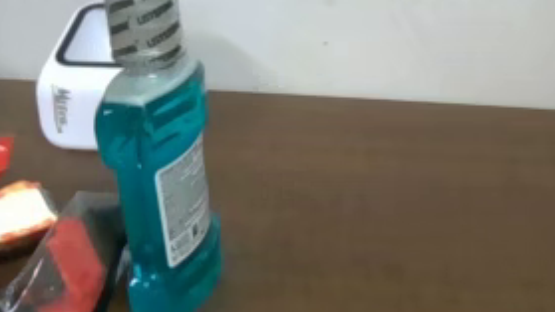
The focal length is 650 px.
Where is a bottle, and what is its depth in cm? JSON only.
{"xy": [152, 114], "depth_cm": 28.7}
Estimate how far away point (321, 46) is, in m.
0.613
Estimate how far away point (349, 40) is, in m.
0.607
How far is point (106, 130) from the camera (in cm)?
29.0
